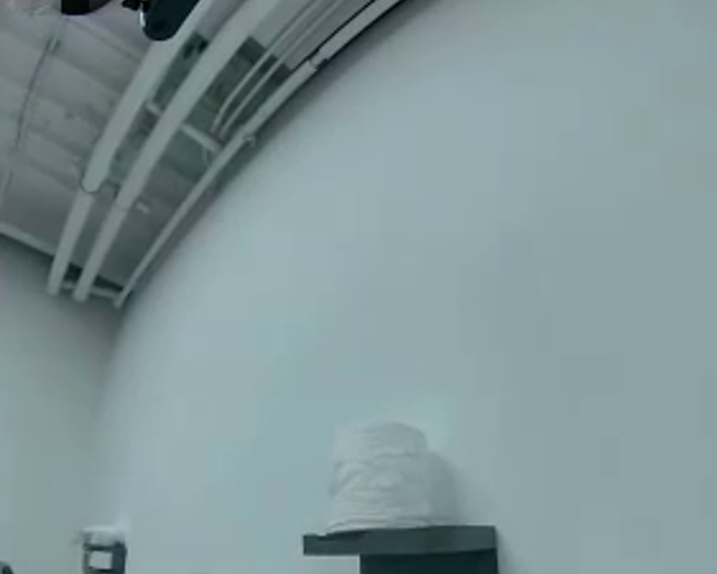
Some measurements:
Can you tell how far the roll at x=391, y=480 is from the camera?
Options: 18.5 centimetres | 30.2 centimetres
30.2 centimetres
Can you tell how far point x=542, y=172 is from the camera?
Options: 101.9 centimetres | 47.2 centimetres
47.2 centimetres
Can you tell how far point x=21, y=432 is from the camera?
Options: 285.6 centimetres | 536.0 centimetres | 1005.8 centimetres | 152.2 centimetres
152.2 centimetres
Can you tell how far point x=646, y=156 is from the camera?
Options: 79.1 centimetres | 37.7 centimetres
37.7 centimetres
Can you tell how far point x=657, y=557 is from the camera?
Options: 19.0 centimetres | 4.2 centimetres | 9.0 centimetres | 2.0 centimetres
19.0 centimetres
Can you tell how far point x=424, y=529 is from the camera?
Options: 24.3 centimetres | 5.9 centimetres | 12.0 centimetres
24.3 centimetres
